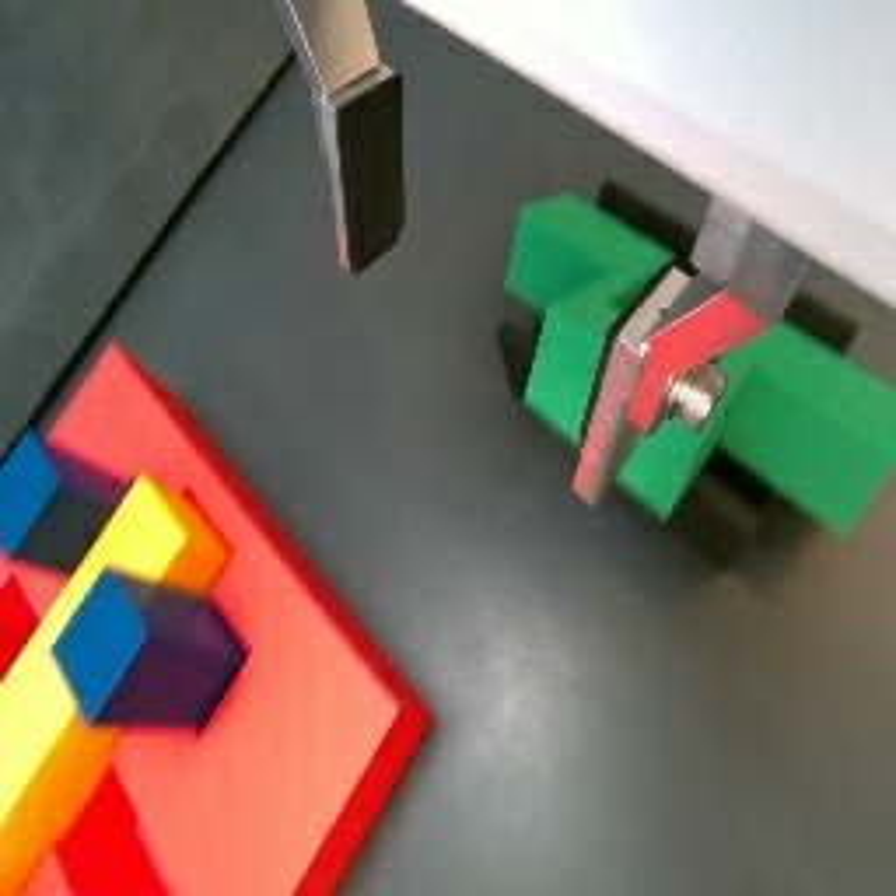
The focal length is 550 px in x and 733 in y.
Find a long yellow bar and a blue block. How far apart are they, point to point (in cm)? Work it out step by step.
Long yellow bar: at (50, 764), depth ≈ 21.8 cm
Blue block: at (134, 656), depth ≈ 18.3 cm
Gap in the image plane ≈ 6.9 cm
Depth gap = 21.8 − 18.3 = 3.5 cm
Distance = √(gap in the image plane² + depth gap²) = √(6.9² + 3.5²) = 7.7 cm
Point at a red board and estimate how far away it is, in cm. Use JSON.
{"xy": [316, 733], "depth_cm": 21.5}
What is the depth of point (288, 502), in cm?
31.1
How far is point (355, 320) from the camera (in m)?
0.334
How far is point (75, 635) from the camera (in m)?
0.192
